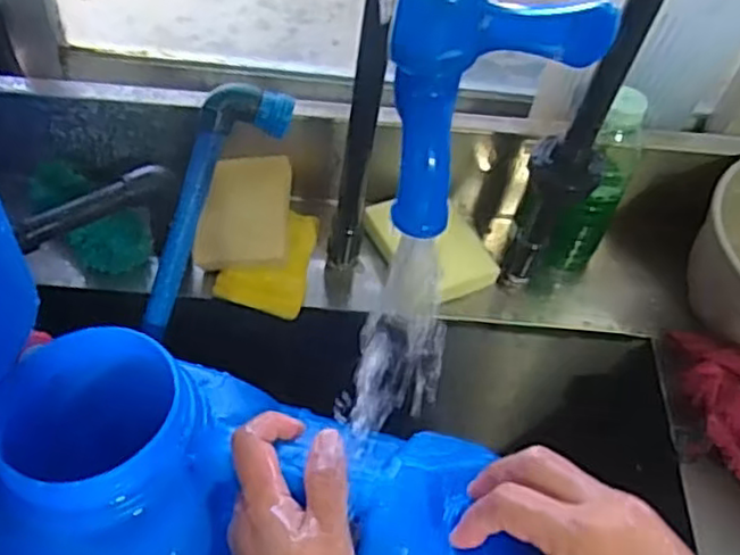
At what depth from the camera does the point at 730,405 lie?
0.579 m

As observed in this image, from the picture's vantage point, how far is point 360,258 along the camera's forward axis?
686 mm

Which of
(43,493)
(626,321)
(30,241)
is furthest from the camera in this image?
(626,321)

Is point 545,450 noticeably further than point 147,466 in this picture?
No

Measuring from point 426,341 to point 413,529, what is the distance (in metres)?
0.122

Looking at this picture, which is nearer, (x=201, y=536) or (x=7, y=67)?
(x=201, y=536)

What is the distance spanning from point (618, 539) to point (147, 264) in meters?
0.454

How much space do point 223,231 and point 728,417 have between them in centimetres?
40.7

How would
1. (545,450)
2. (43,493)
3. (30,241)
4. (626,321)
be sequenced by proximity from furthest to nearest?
(626,321) > (30,241) > (43,493) > (545,450)

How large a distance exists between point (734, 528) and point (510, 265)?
0.252 metres

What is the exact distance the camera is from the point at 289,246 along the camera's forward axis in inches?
24.84

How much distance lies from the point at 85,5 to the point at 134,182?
24.6cm

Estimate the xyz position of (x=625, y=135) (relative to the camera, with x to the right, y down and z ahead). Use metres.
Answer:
(0.192, -0.107, 0.592)

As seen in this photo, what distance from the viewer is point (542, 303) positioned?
70.1 centimetres

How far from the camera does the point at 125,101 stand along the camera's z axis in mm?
621

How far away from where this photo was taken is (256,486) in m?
0.392

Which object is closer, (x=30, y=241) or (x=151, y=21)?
(x=30, y=241)

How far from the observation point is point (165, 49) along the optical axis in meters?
0.752

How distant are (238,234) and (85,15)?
28.6 centimetres

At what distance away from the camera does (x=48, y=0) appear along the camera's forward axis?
2.298 feet

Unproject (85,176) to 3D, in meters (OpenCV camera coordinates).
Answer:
(-0.254, -0.090, 0.672)

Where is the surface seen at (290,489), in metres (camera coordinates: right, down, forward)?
(-0.042, 0.110, 0.403)

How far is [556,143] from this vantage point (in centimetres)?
54.8
